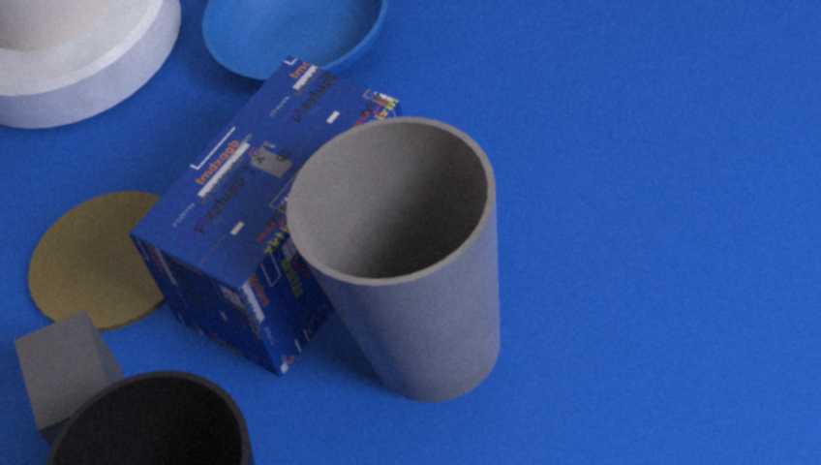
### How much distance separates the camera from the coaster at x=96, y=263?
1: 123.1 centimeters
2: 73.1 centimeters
2

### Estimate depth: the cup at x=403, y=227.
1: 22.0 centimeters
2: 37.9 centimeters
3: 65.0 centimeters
3

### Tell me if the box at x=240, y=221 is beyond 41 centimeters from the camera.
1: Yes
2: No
1

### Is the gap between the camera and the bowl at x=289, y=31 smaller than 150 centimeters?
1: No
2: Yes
2

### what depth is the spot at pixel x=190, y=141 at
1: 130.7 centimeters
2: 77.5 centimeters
2

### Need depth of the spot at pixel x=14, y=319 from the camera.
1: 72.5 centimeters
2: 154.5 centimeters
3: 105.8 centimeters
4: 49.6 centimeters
1

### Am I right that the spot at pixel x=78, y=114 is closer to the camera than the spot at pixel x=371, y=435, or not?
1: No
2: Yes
1

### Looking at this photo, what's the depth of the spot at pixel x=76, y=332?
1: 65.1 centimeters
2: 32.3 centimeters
1

